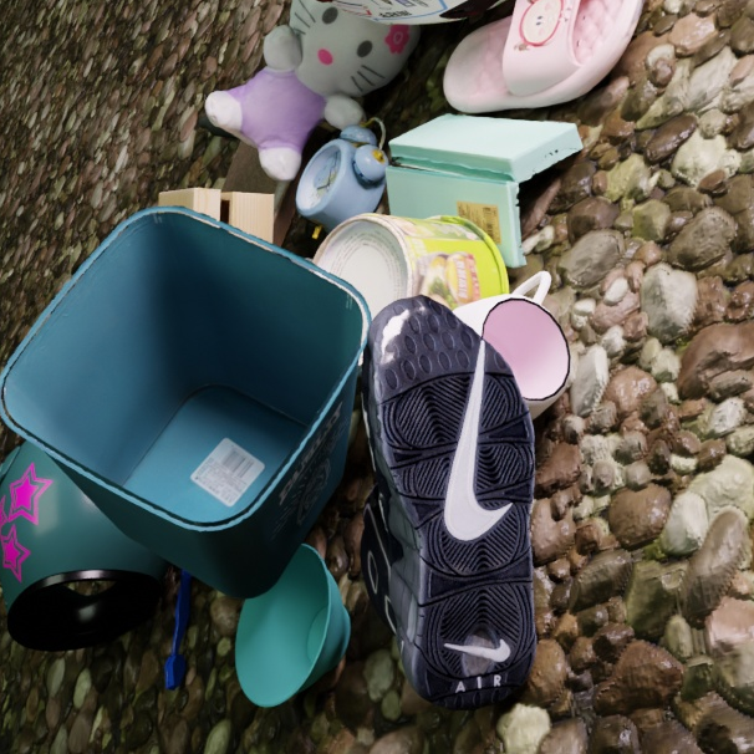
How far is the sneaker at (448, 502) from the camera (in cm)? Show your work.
Opposite edges: (441, 303), (441, 707)
Actual span across the line of sight ≈ 26.3 cm
Apparent span = 707 - 303 = 404 px
Focal length ≈ 1140 px
Depth = focal length · actual span / apparent span = 1140 · 26.3 / 404 = 74.2 cm
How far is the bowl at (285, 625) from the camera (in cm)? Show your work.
Opposite edges: (338, 587), (240, 686)
Actual span across the line of sight ≈ 10.6 cm
Apparent span = √((338 - 240)² + (686 - 587)²) = 139 px
Depth = focal length · actual span / apparent span = 1140 · 10.6 / 139 = 86.9 cm
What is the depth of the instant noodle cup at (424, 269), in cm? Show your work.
Opposite edges: (318, 267), (498, 250)
Actual span across the line of sight ≈ 13.6 cm
Apparent span = √((498 - 318)² + (267 - 250)²) = 181 px
Depth = focal length · actual span / apparent span = 1140 · 13.6 / 181 = 85.7 cm
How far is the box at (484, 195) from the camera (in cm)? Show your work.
Opposite edges: (389, 148), (582, 148)
Actual span across the line of sight ≈ 15.6 cm
Apparent span = 582 - 389 = 193 px
Depth = focal length · actual span / apparent span = 1140 · 15.6 / 193 = 92.1 cm
